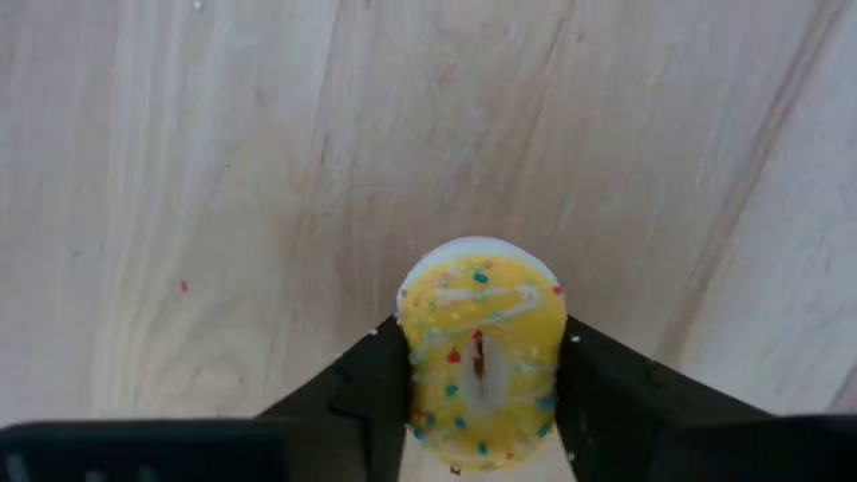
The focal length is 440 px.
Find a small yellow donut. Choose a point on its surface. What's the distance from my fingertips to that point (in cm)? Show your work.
Where the fingertips would meet: pixel (472, 321), depth ≈ 11.0 cm
Small yellow donut: pixel (480, 301), depth ≈ 8.5 cm
Forward = object depth − fingertip depth = 8.5 − 11.0 = -2.5 cm
Right of the fingertips ≈ -0.1 cm
Down from the fingertips ≈ -0.8 cm
Distance = √(forward² + right² + down²) = √((-2.5)² + (-0.1)² + (-0.8)²) = 2.6 cm
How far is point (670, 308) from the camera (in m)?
0.107
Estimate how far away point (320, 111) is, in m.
0.098
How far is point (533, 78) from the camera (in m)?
0.094
